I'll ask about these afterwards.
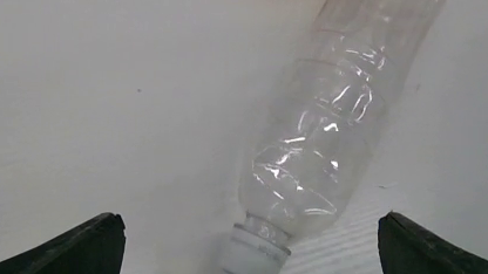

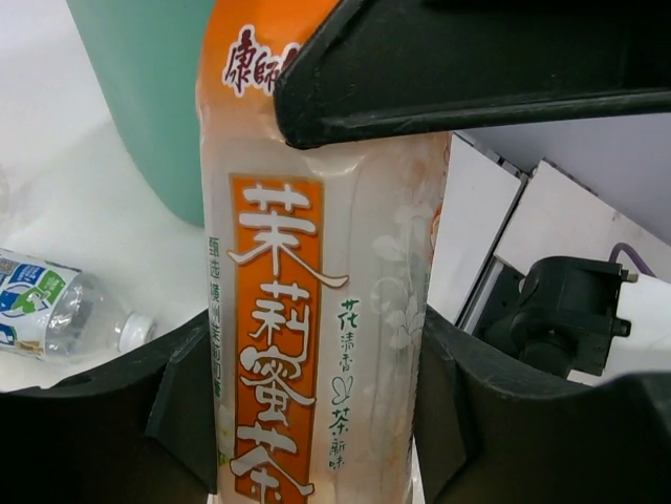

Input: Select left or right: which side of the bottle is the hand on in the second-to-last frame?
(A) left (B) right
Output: (A) left
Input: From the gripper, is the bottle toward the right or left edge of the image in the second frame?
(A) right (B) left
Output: (B) left
